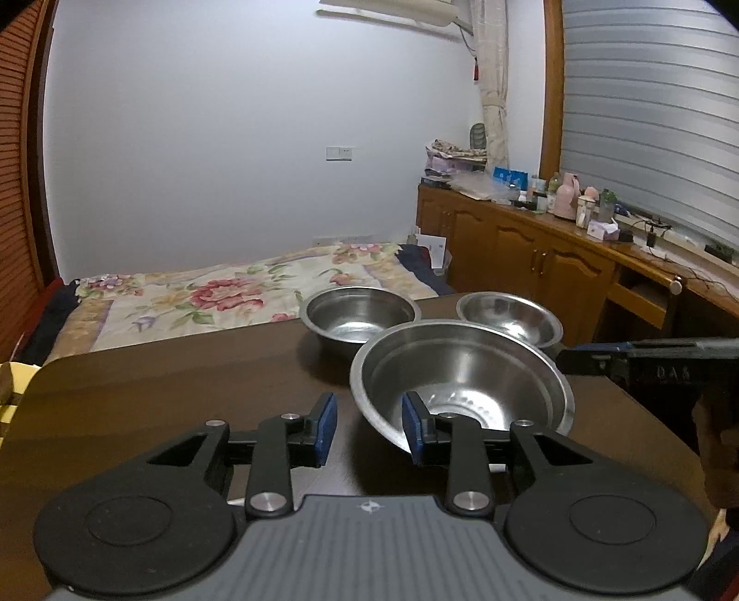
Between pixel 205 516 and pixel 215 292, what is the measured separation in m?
1.191

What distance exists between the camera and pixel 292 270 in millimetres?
1305

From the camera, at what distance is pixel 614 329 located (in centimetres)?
122.6

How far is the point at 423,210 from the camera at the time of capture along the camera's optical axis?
88.69 inches

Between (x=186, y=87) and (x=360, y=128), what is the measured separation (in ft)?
3.653

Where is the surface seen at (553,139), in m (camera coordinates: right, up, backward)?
(1.028, 1.052, -1.576)

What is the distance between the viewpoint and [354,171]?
6.722 feet

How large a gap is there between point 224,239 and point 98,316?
3.867 ft

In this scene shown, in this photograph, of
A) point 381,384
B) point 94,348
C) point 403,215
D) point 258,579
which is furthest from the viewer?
point 403,215

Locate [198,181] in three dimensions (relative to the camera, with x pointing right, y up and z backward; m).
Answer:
(-1.016, 0.823, -1.698)

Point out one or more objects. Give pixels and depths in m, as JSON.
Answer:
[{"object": "big steel bowl", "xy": [459, 379], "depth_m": 0.311}, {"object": "bench", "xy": [162, 393], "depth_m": 0.288}]

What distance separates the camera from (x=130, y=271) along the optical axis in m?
1.738

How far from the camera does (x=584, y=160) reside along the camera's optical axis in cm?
148.3

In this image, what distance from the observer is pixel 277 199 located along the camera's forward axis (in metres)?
1.951

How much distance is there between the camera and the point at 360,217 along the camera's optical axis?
221.4 cm

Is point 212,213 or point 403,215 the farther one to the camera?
point 403,215

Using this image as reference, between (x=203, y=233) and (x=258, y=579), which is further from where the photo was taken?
(x=203, y=233)

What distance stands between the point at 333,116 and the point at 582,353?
2.106 m
